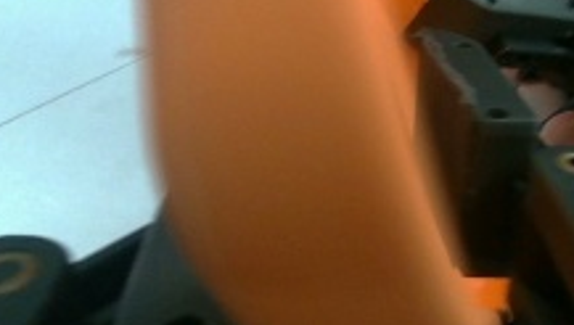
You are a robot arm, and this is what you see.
For my depth test, please say which of the spot at pixel 527,144 and the spot at pixel 493,6 is the farther object.
=> the spot at pixel 493,6
For my depth test, please say which of the spot at pixel 136,120 and the spot at pixel 546,70 is the farther object.
=> the spot at pixel 136,120
Say whether the spot at pixel 144,138 is located less than 0.57 m from the camera that shot this.
=> yes
What is the distance between the spot at pixel 527,144 and the spot at pixel 144,138, measured point to point?
=> approx. 0.203 m
